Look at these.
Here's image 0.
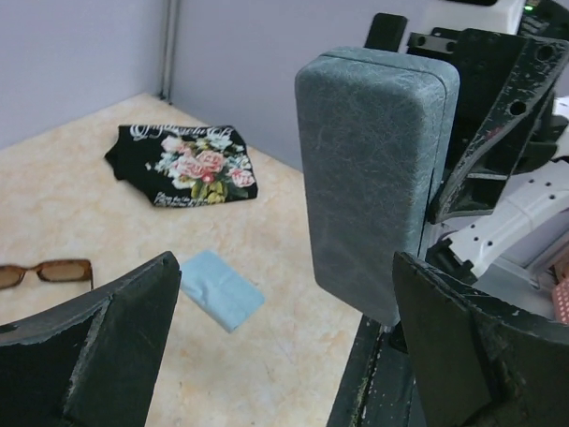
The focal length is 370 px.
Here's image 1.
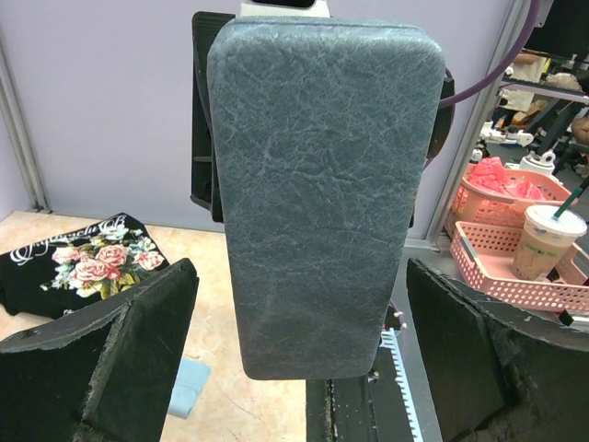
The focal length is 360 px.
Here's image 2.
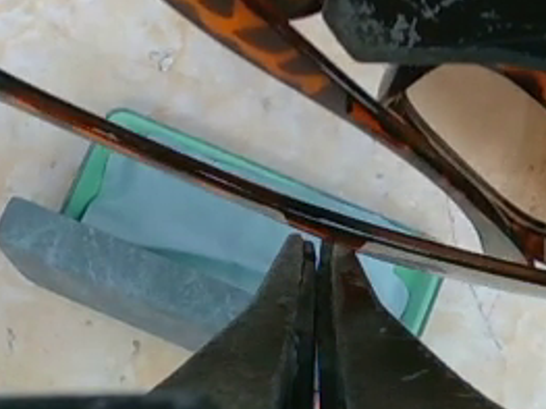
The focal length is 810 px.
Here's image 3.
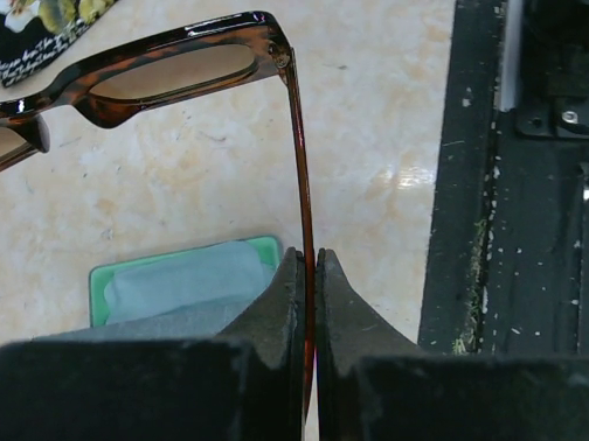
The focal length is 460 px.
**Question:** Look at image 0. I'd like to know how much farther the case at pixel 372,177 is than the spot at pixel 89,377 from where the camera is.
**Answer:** 9.2 centimetres.

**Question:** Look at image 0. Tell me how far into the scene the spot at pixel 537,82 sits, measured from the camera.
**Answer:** 19.2 centimetres.

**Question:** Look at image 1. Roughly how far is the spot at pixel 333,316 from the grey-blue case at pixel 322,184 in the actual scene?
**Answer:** 6.6 centimetres.

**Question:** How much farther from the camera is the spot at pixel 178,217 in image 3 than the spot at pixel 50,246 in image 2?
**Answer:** 10.8 centimetres.

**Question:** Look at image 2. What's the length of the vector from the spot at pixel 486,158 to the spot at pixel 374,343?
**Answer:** 6.1 centimetres.

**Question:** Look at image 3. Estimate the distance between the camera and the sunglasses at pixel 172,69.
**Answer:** 12.4 centimetres.

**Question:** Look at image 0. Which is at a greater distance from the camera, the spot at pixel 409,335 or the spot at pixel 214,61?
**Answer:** The spot at pixel 214,61.

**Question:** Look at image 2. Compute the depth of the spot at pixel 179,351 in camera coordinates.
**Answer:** 35.7 centimetres.

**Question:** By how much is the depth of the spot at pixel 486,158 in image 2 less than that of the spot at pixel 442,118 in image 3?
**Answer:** 20.7 centimetres.

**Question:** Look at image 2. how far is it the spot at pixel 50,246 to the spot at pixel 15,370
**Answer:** 10.2 centimetres.

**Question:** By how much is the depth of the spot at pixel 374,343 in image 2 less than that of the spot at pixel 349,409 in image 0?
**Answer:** 41.0 centimetres.

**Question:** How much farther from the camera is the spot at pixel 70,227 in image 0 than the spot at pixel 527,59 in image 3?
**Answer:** 24.0 centimetres.

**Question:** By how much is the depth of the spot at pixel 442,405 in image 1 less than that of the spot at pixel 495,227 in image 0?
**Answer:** 41.6 centimetres.

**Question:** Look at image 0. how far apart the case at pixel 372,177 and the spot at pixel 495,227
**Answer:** 44.3 centimetres.

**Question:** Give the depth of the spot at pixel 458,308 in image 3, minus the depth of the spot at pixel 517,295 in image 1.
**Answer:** -41.4 centimetres.

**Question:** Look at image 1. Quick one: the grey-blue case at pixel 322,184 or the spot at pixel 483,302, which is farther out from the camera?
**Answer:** The grey-blue case at pixel 322,184.

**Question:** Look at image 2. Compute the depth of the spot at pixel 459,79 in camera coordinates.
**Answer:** 13.0 centimetres.

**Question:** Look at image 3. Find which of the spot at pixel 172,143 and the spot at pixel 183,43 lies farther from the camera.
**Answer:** The spot at pixel 172,143.

